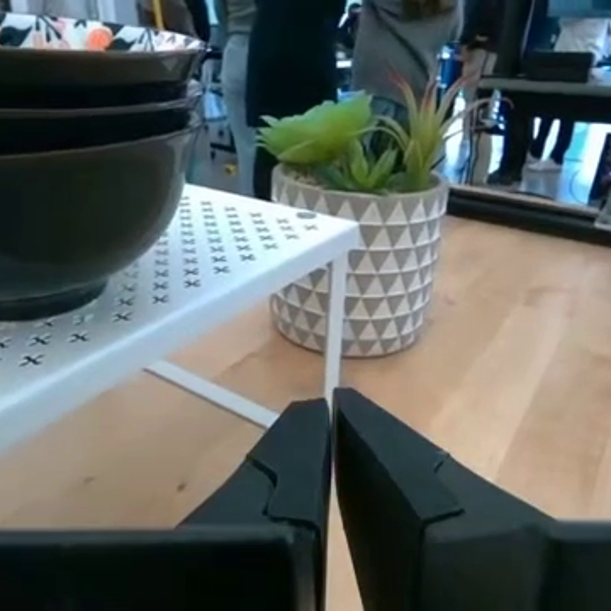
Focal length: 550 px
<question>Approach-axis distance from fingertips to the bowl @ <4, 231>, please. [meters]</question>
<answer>0.040 m more.</answer>
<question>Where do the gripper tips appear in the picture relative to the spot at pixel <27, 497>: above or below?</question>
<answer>The gripper tips appear above the spot at pixel <27, 497> in the picture.</answer>
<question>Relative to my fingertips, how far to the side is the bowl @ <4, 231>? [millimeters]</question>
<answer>Looks like 78 mm left.</answer>
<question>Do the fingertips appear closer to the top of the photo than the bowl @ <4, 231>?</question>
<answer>No.</answer>
